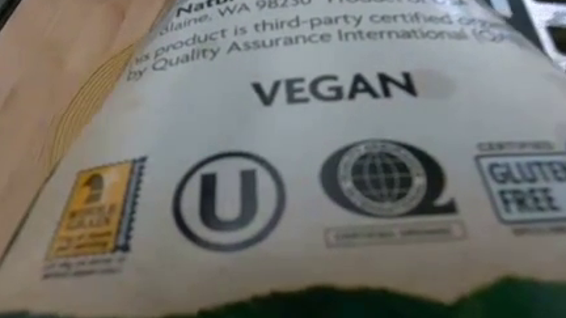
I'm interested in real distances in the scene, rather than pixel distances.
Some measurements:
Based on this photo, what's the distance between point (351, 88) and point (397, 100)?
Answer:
Roughly 7 mm.
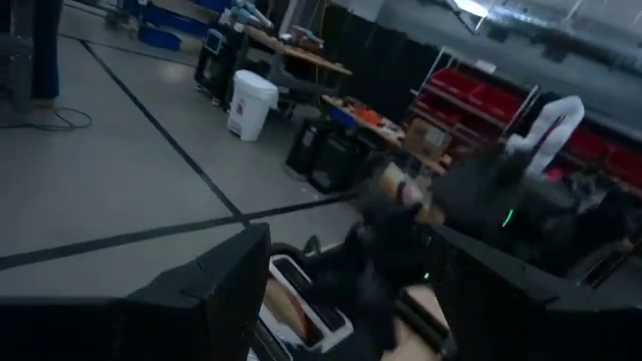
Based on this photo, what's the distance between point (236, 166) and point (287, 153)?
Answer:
Roughly 851 mm.
